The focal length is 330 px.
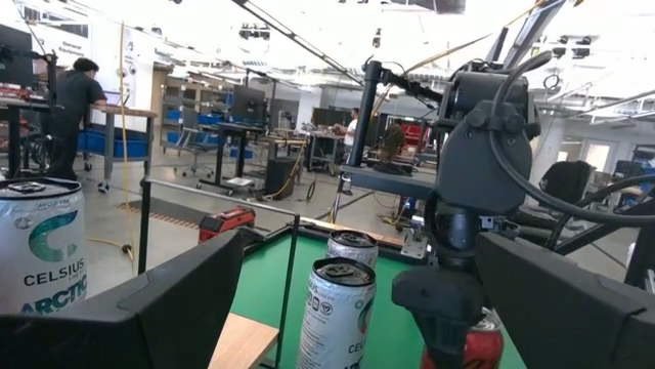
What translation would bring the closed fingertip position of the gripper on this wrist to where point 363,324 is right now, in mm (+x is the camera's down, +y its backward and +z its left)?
(91, -157, -17)

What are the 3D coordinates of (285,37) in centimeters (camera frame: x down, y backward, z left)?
(-229.4, -503.6, 68.9)

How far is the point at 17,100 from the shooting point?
109.16 inches

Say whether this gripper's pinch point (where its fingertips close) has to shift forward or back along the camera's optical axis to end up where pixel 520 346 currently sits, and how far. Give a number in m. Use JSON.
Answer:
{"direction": "back", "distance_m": 0.023}

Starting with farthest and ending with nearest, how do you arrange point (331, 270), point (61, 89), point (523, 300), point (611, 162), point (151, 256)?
point (611, 162) → point (61, 89) → point (151, 256) → point (331, 270) → point (523, 300)

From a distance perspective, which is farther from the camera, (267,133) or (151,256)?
(267,133)

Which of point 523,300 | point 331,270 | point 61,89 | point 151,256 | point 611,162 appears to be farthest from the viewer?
point 611,162

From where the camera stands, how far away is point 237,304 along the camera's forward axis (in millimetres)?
482

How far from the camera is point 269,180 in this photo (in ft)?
15.379

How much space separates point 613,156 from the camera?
175.63 inches

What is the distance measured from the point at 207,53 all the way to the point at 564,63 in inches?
202.14

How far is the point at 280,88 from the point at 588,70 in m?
4.353

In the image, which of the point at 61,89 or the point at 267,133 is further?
the point at 267,133

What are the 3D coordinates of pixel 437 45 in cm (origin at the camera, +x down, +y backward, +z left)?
(-190.3, -441.0, -143.4)

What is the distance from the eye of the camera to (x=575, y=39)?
429.7 centimetres

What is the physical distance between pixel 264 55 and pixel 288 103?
0.790m

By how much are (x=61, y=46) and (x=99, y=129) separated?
1.457 metres

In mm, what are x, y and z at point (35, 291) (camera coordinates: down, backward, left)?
(68, -216, 194)

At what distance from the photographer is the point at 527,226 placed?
3.563ft

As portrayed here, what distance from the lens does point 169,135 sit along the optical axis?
17.498 ft

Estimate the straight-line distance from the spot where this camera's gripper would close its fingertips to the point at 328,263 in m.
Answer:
0.184

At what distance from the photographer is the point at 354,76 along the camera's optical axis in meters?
5.105

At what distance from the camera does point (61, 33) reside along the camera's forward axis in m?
4.121

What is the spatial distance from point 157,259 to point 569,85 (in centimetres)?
535.9

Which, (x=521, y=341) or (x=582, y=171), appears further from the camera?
(x=582, y=171)

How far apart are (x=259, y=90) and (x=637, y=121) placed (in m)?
5.162

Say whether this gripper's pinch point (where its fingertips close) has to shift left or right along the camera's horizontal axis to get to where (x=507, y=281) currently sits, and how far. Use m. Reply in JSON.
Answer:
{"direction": "right", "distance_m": 0.039}
